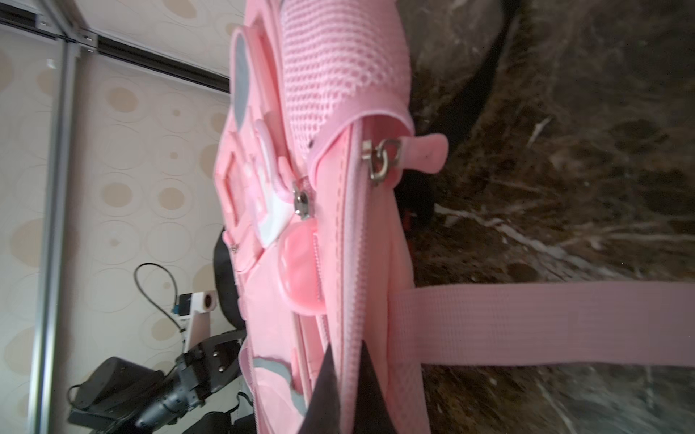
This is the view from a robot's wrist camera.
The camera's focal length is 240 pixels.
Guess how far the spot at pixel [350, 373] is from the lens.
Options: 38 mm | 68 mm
68 mm
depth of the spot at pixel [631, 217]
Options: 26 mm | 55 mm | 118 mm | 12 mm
118 mm
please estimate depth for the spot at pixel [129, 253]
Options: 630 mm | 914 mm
630 mm
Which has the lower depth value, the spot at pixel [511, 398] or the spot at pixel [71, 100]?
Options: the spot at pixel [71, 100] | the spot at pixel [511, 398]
the spot at pixel [511, 398]
